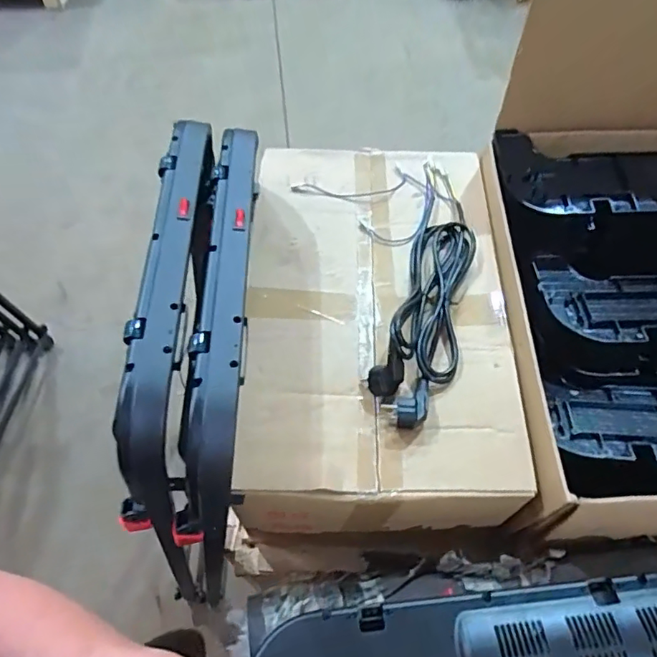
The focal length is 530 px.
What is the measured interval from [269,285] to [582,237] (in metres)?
0.448

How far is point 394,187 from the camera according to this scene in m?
0.801

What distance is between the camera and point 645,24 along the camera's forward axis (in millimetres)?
701

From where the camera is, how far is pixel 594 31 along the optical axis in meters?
0.700

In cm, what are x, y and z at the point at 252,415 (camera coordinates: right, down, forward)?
(-8.7, 10.3, 60.4)

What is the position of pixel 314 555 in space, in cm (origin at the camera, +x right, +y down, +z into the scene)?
(-2.0, 32.8, 73.8)

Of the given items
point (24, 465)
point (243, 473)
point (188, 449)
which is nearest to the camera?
point (188, 449)

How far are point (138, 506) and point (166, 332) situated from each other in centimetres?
21.4

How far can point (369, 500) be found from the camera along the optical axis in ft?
1.805

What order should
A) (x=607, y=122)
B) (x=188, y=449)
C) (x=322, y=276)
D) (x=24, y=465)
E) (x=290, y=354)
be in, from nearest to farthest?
(x=188, y=449), (x=290, y=354), (x=322, y=276), (x=607, y=122), (x=24, y=465)

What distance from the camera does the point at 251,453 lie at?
0.568m

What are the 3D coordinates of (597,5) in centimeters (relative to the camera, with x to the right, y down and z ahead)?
(33.5, -39.7, 67.0)

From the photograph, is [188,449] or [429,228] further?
[429,228]

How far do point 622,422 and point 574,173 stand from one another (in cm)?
37.1

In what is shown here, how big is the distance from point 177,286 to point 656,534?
0.626 meters

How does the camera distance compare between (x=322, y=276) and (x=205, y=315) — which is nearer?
(x=205, y=315)

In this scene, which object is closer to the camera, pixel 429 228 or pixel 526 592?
pixel 526 592

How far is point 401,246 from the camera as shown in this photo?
743 mm

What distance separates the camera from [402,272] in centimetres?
71.6

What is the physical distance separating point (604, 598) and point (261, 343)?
0.462 m

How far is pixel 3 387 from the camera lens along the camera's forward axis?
171.5cm

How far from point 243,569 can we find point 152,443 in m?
0.334

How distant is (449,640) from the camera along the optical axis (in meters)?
0.486
